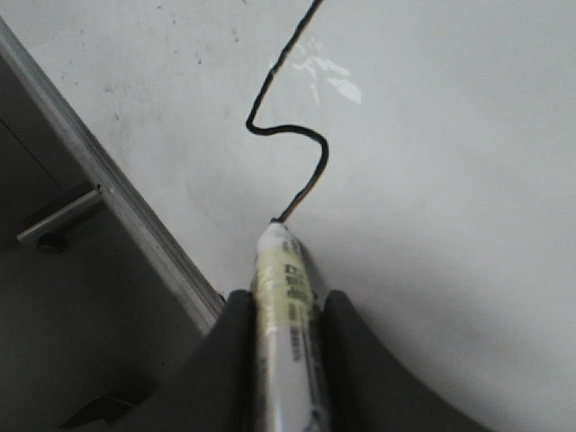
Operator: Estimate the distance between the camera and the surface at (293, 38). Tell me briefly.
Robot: That's 16.8 centimeters.
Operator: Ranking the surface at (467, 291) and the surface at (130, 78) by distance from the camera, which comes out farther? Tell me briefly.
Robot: The more distant is the surface at (130, 78).
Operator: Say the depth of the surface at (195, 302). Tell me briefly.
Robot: About 20.3 centimeters from the camera.
